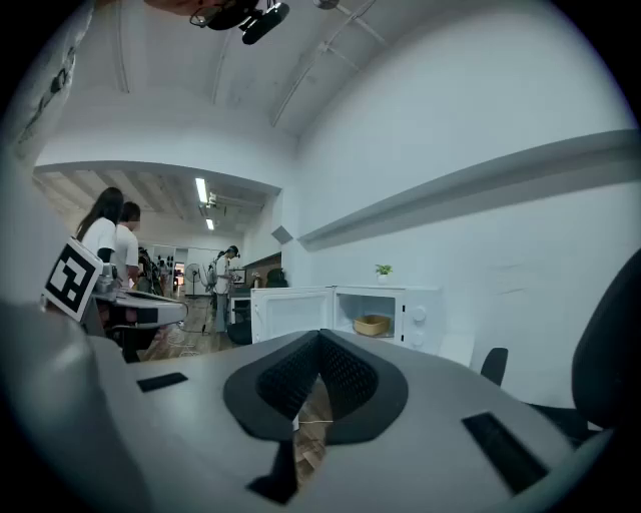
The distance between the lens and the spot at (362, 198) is 92.7 cm.
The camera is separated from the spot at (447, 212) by 63.1 cm.
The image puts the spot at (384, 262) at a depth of 94.0 cm.
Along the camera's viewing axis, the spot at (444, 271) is 63.5 cm out.
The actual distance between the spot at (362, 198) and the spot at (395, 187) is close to 23.8 cm.
